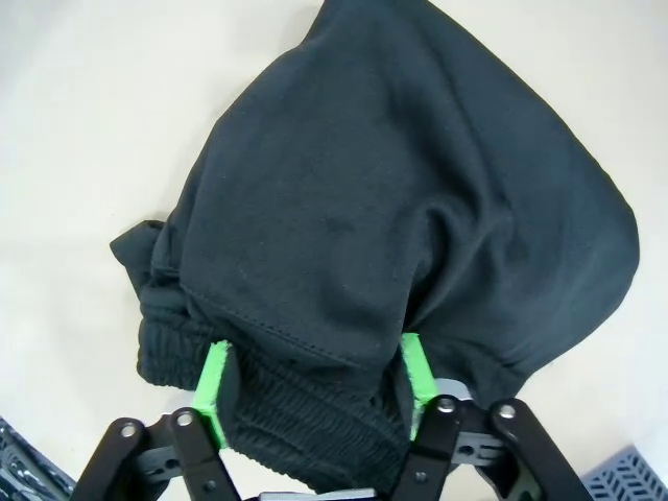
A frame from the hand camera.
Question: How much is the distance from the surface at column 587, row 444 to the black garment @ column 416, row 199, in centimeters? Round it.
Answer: roughly 30 centimetres

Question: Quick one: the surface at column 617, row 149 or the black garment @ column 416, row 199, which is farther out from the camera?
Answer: The surface at column 617, row 149 is farther.

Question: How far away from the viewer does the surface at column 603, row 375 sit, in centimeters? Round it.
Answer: Its depth is about 21 centimetres.

